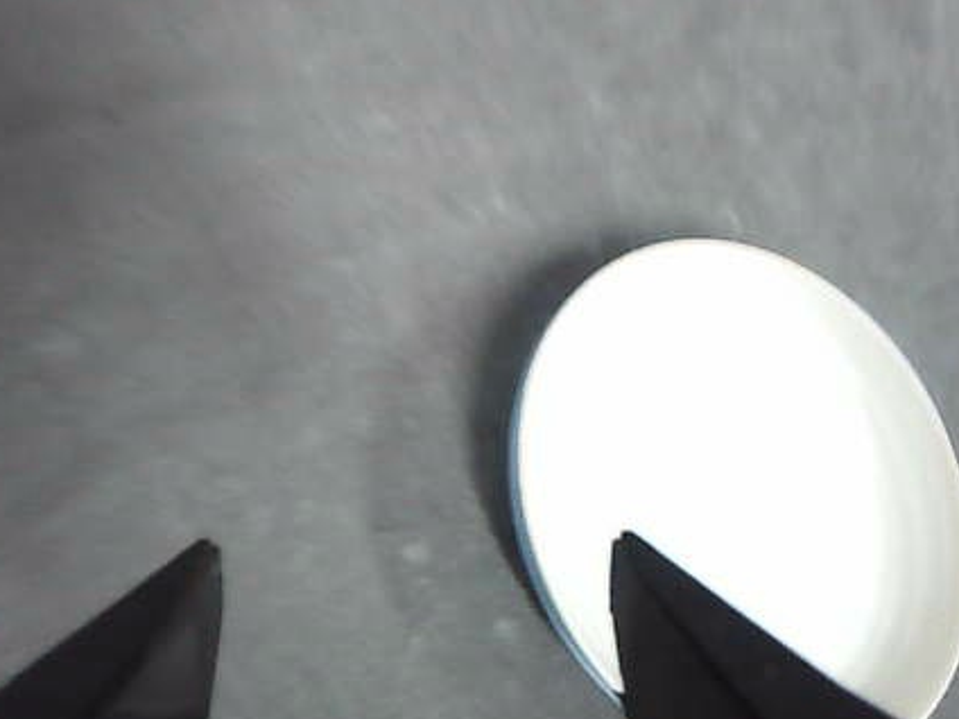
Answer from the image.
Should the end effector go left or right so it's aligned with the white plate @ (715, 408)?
right

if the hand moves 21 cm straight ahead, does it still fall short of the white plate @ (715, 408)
Yes

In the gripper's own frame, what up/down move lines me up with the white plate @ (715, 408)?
Down 11.4 cm

